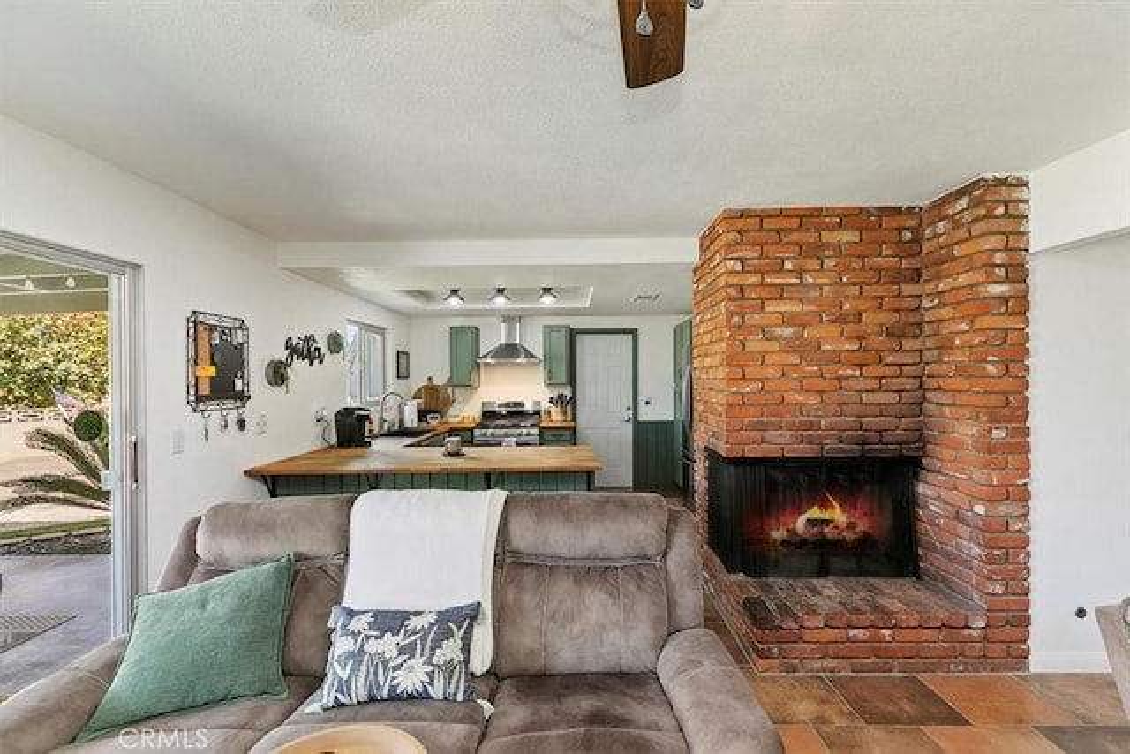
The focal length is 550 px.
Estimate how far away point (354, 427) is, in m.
4.40
